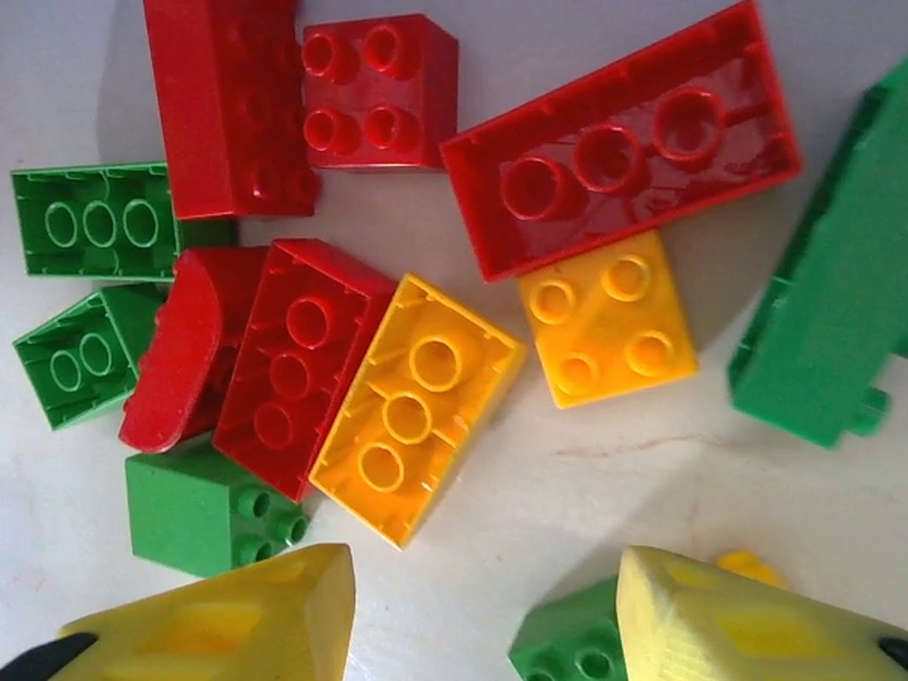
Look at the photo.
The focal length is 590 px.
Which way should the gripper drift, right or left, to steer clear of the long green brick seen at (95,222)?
right

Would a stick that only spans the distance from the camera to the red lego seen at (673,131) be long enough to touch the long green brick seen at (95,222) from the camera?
no

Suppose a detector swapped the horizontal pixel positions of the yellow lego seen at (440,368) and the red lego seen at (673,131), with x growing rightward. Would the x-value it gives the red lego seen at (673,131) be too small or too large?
too small

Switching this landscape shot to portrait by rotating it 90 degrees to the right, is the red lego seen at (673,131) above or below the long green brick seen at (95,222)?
below

